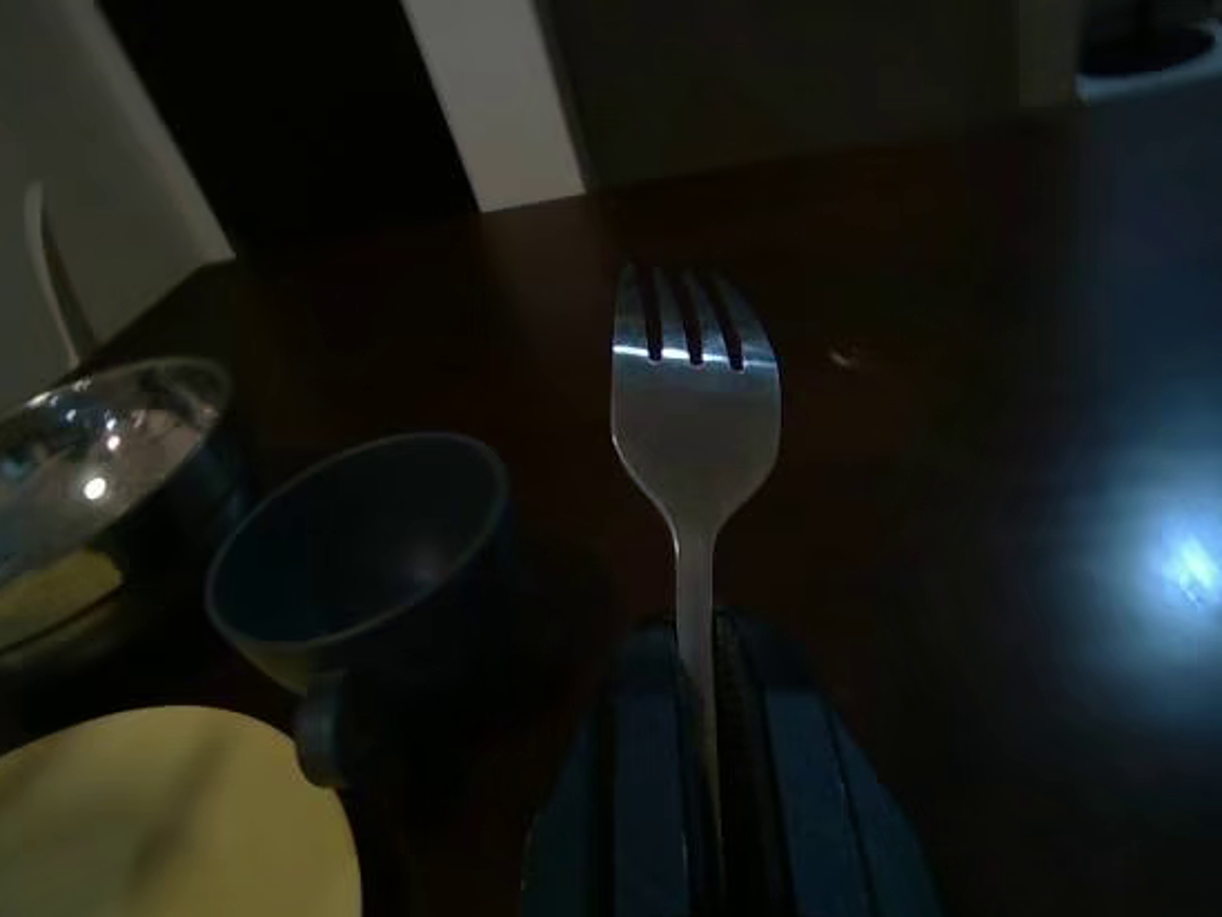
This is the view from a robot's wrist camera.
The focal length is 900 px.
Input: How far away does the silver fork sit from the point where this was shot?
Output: ~127 mm.
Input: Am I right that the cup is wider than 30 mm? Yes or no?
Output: Yes.
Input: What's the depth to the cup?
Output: ~222 mm.
